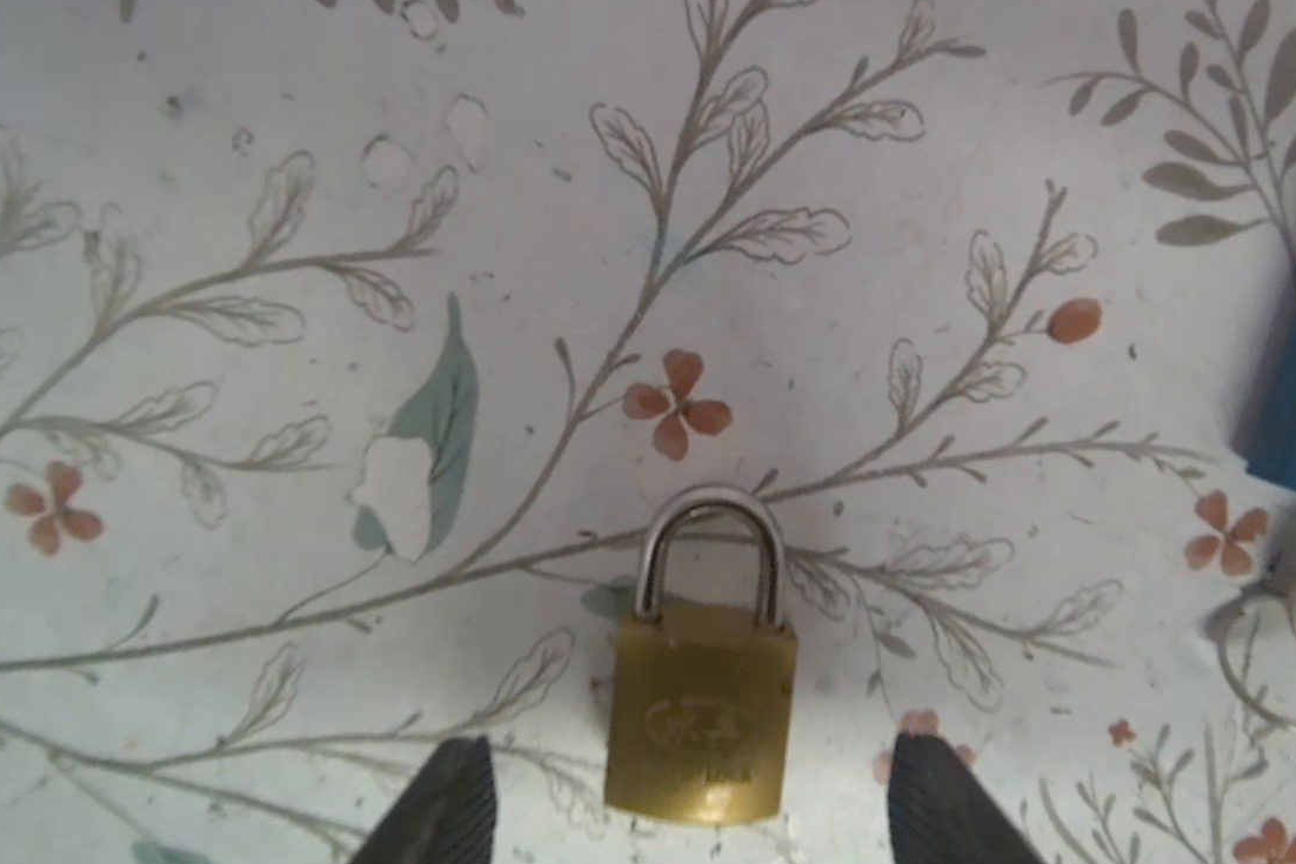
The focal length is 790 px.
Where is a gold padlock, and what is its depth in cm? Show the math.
Position in the image: (707, 662)
Edge pixels: (618, 645), (796, 663)
Apparent size = sqrt((796 - 618)**2 + (663 - 645)**2) = 179 px
Physical size ~ 2.4 cm
Depth = focal length * physical size / apparent size = 790 * 2.4 / 179 = 10.6 cm
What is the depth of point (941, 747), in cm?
8.6
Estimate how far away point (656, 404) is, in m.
0.112
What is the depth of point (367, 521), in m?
0.111
